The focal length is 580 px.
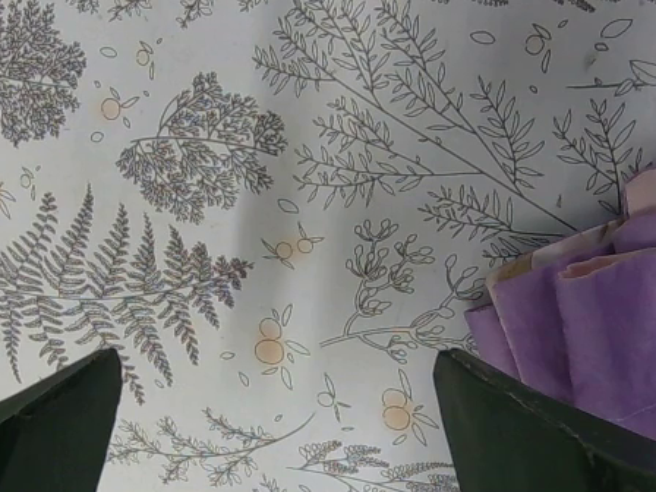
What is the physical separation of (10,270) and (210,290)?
0.350 ft

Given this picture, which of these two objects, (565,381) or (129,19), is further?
(129,19)

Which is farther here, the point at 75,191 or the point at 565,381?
the point at 75,191

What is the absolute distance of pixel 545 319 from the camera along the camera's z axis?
0.629 ft

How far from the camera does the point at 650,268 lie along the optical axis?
180 millimetres

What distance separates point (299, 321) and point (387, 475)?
73mm

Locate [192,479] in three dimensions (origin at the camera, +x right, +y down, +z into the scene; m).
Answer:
(-0.063, 0.109, 0.256)

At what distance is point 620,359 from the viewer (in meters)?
0.18

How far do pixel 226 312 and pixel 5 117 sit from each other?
13.6 cm

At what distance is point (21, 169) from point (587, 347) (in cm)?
24.2

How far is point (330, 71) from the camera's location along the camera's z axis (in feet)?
0.70

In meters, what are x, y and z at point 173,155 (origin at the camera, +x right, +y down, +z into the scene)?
(-0.064, -0.037, 0.234)

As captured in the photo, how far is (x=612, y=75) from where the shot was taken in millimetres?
192

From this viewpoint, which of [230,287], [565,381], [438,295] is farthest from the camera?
[230,287]

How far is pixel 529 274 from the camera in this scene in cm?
19.1

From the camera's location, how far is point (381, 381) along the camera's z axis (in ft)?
0.74

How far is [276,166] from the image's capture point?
0.22 metres

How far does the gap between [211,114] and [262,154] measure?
1.04 inches

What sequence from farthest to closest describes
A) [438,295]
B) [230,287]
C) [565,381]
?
1. [230,287]
2. [438,295]
3. [565,381]

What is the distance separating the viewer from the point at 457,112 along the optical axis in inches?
8.07

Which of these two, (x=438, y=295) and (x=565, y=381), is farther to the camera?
(x=438, y=295)

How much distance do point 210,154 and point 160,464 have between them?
0.480 ft

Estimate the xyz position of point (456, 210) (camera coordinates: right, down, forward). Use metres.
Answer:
(0.045, -0.012, 0.210)
